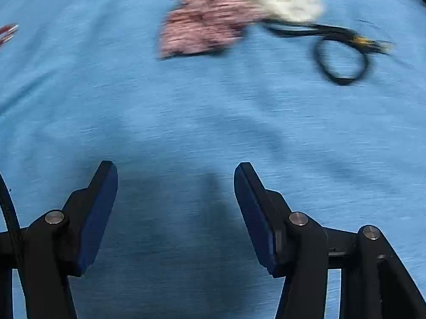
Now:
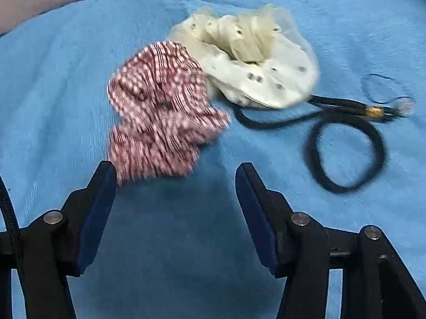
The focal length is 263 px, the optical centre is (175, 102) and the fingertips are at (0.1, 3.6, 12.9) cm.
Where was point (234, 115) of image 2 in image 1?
[259, 23]
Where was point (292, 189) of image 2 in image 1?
[301, 72]
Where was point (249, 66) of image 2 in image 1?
out of view
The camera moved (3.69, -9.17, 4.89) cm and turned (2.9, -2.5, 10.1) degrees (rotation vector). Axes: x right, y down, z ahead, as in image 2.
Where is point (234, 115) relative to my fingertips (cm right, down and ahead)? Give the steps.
In image 1: (259, 23)
Lens distortion: too large to triangulate
Estimated depth ≈ 19.8 cm
Right of the camera ≈ 4.6 cm
Down from the camera ≈ 1.0 cm
From the fingertips = (right, down, depth) − fingertips = (4.6, 1.0, 19.8) − (0.1, 3.6, 12.9) = (4.5, -2.6, 6.9) cm
Between the fingers? no
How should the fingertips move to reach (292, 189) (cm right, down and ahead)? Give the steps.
In image 1: (301, 72)
Lens distortion: too large to triangulate
Estimated depth ≈ 15.2 cm
Right of the camera ≈ 7.7 cm
Down from the camera ≈ 5.7 cm
From the fingertips = (right, down, depth) − fingertips = (7.7, 5.7, 15.2) − (0.1, 3.6, 12.9) = (7.6, 2.1, 2.3) cm
Between the fingers? no
